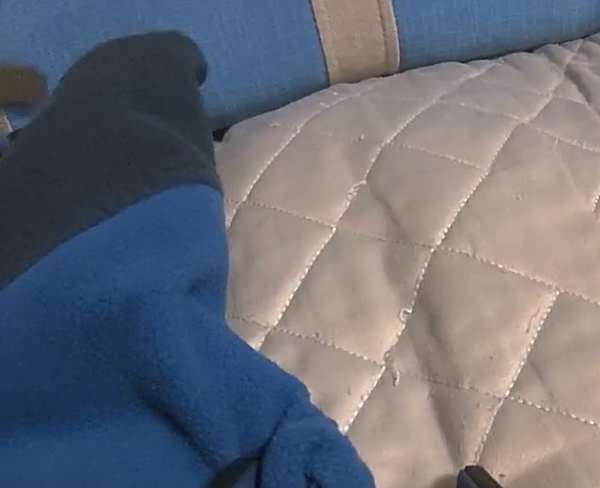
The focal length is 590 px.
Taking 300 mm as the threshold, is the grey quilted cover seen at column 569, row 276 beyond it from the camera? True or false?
false

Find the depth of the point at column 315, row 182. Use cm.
24.9

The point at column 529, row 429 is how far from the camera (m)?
0.150

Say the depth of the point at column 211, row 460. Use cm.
13.1

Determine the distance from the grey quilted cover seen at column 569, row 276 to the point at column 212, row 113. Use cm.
21.0

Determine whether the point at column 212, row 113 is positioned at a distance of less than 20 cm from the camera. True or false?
false

